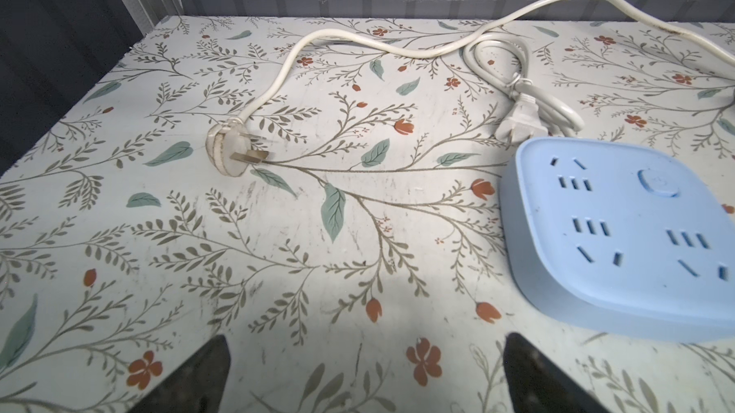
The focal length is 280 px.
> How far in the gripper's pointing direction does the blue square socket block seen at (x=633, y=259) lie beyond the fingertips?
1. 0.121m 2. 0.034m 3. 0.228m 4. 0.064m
2
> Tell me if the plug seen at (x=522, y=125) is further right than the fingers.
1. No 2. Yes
2
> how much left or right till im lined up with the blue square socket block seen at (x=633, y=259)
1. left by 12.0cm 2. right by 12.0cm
2
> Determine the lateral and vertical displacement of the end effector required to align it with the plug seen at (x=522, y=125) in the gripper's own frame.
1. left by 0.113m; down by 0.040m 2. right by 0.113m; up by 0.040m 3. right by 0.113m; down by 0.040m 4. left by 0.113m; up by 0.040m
2
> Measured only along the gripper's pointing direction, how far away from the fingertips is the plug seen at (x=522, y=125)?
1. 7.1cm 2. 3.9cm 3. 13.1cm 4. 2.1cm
3
